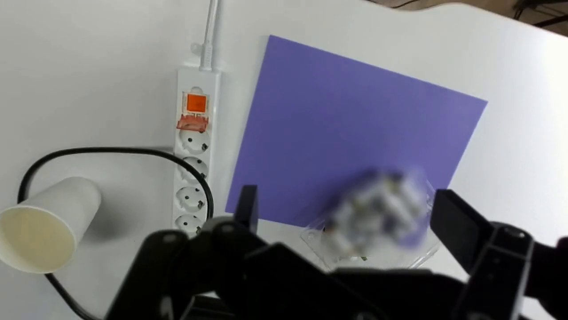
**How far is the purple mat near (341,120) to the spot at (475,93)?
A: 20 centimetres B: 49 centimetres C: 78 centimetres D: 31 centimetres**
A

**From the camera, how far is the purple mat near (341,120)?
A: 200 centimetres B: 96 centimetres C: 46 centimetres D: 415 centimetres**
C

**What's farther from the viewpoint: the spot at (475,93) or the spot at (519,244)?
A: the spot at (519,244) B: the spot at (475,93)**
B

**What's the range from the camera to the spot at (499,109)?
A: 48 centimetres B: 24 centimetres**
A

**The spot at (27,304) is how far from the camera?
A: 91 centimetres B: 52 centimetres C: 159 centimetres**
B

**Which one is more in the foreground, the spot at (61,300) or the spot at (247,45)?
A: the spot at (247,45) B: the spot at (61,300)**
A

